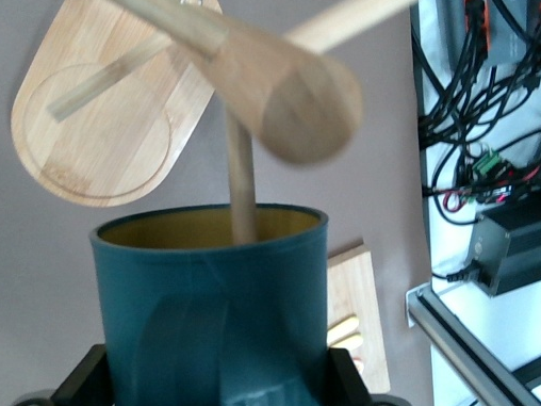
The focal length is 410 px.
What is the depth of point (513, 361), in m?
0.825
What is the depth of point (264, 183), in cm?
43.4
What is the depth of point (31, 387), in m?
0.489
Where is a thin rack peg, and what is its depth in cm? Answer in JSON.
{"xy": [240, 188], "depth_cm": 12.5}
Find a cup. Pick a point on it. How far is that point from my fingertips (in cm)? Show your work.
Where the fingertips would meet: pixel (220, 375), depth: about 16.4 cm
Cup: pixel (210, 310), depth: about 9.9 cm
Forward = object depth - fingertip depth = 9.9 - 16.4 = -6.5 cm
Right of the fingertips: about 0.2 cm
Down from the fingertips: about -4.0 cm
Total distance = sqrt(forward^2 + right^2 + down^2) = sqrt((-6.5)^2 + 0.2^2 + (-4.0)^2) = 7.6 cm
